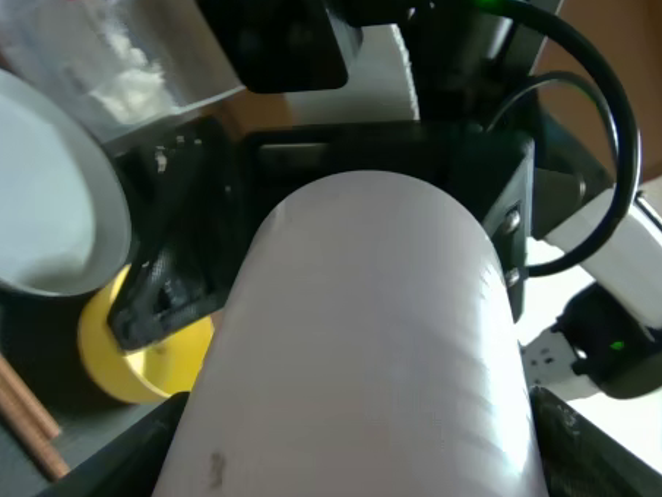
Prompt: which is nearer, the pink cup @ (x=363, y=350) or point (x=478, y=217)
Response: pink cup @ (x=363, y=350)

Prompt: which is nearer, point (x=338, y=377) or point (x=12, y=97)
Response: point (x=338, y=377)

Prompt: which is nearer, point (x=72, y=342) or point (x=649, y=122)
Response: point (x=72, y=342)

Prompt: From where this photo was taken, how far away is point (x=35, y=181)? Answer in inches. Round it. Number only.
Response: 16

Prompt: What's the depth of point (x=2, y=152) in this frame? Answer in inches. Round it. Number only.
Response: 15

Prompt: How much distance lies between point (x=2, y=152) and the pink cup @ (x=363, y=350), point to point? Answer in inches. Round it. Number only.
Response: 16

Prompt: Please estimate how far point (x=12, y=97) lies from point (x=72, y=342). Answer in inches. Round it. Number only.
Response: 8

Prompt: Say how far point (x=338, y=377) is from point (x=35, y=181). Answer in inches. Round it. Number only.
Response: 16

